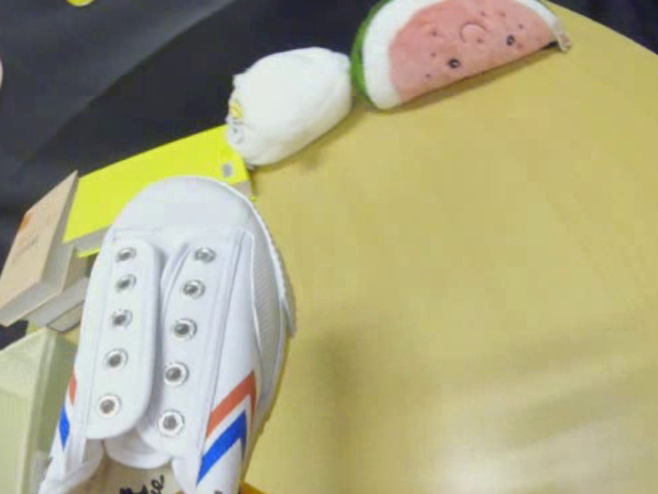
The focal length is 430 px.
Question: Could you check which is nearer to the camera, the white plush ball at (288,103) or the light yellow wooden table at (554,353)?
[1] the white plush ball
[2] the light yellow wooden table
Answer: [2] the light yellow wooden table

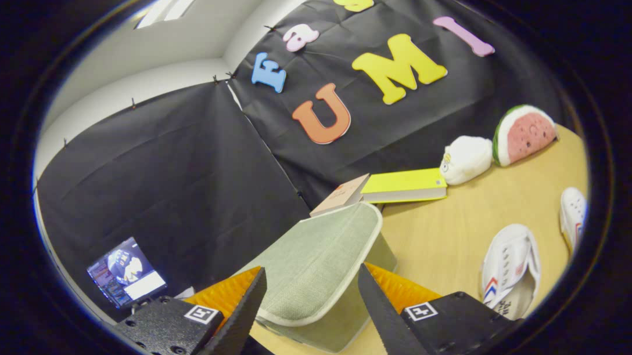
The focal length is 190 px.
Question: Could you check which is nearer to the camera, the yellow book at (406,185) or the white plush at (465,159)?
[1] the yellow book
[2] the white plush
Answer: [2] the white plush

